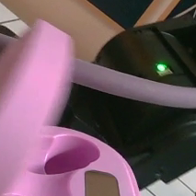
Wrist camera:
As far as I can tell, the spot at pixel x=128, y=134 is twenty centimetres from the camera.
The spot at pixel x=45, y=135 sits ten centimetres from the camera.
The camera depth at the spot at pixel x=134, y=86 is fifteen centimetres.
For the spot at pixel x=155, y=169 versus the spot at pixel x=127, y=182, the deeper object is the spot at pixel x=155, y=169.
The spot at pixel x=128, y=134 lies at a distance from the spot at pixel x=185, y=124 of about three centimetres.
